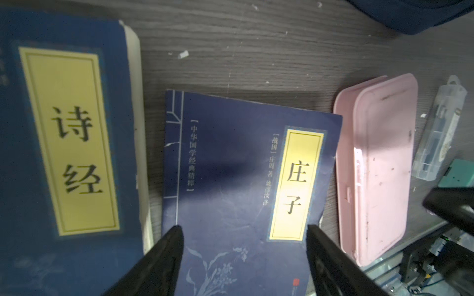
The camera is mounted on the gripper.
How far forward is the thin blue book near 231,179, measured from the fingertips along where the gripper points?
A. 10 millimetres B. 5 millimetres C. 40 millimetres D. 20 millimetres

C

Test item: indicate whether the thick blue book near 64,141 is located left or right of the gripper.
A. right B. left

B

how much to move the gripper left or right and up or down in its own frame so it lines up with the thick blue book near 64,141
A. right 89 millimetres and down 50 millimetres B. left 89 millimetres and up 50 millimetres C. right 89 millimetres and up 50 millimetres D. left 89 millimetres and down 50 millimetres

B

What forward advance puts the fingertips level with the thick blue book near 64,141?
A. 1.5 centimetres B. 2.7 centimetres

A

